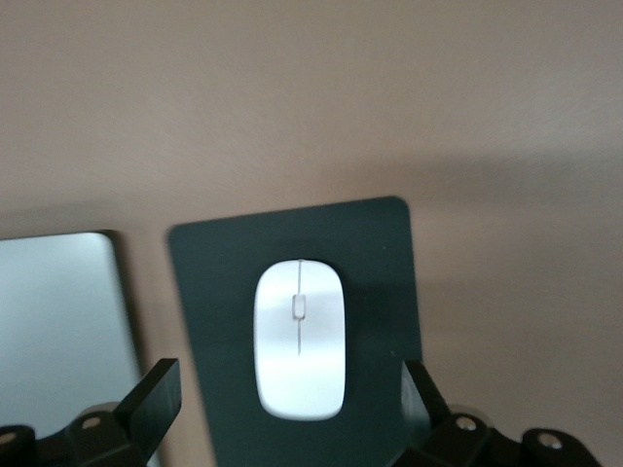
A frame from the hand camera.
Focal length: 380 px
From the end effector fingertips to the mouse at (299, 330) it is 7.5 centimeters.
